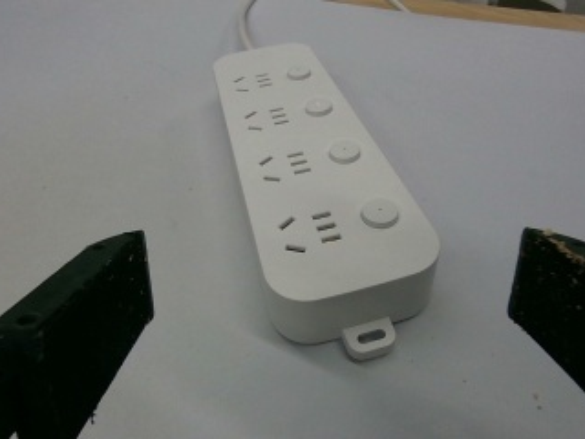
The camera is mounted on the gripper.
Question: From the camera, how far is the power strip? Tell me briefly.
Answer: 15.2 cm, roughly.

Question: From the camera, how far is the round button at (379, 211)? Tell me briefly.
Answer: 15.8 cm, roughly.

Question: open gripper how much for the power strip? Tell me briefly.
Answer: About 6.6 cm.

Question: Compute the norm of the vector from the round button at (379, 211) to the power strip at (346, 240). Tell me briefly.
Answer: Best guess: 1.9 cm.

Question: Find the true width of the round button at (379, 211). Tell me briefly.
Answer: Just about 1.4 cm.

